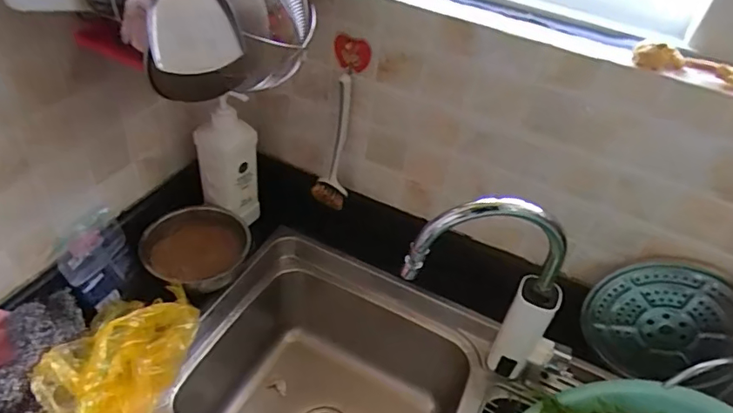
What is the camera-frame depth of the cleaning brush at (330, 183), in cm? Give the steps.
Opposite edges: (350, 73), (318, 201)
Physical size across the line of sight ≈ 21.7 cm
Size in the image = sqrt((350 - 318)^2 + (201 - 73)^2) = 132 px
Focal length ≈ 520 px
Distance = focal length * physical size / size in the image = 520 * 21.7 / 132 = 85.5 cm
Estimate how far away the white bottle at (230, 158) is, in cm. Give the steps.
Opposite edges: (224, 95), (248, 225)
Physical size across the line of sight ≈ 22.5 cm
Size in the image = sqrt((248 - 224)^2 + (225 - 95)^2) = 132 px
Distance = focal length * physical size / size in the image = 520 * 22.5 / 132 = 88.6 cm
